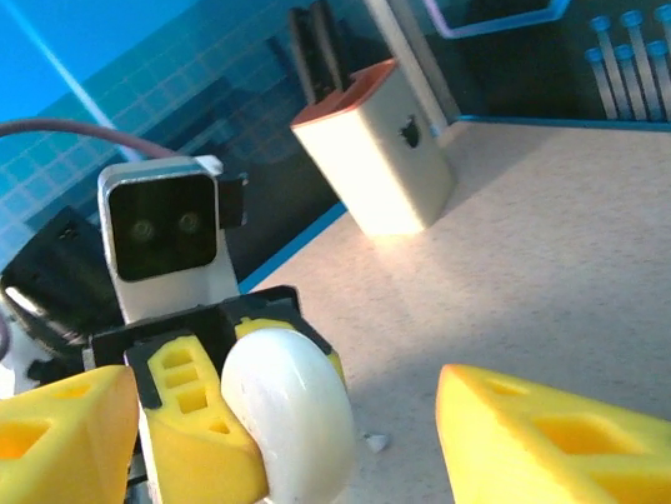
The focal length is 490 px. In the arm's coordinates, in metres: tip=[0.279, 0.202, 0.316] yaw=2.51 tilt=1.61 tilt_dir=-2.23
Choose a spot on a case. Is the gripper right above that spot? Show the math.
Case: at (290, 429)
Spot straight below the gripper: below the picture
Gap right in the picture ~ -0.014 m
Gap up in the picture ~ 0.018 m
Picture right, in the arm's axes = (cos(yaw), sin(yaw)) = (cos(2.51), sin(2.51)) = (-0.807, 0.590)
Picture up, in the arm's axes = (-sin(yaw), cos(yaw)) = (-0.590, -0.807)
Move = gap right * picture right + gap up * picture up = -0.014 * (-0.807, 0.590) + 0.018 * (-0.590, -0.807) = (0.001, -0.023) m
Goal = tip + move = (0.279, 0.202) + (0.001, -0.023) = (0.280, 0.179) m
Distance to move = sqrt(0.001**2 + (-0.023)**2) = 0.023 m
Lined up (within 0.02 m)? 0.023 >= 0.02, so no
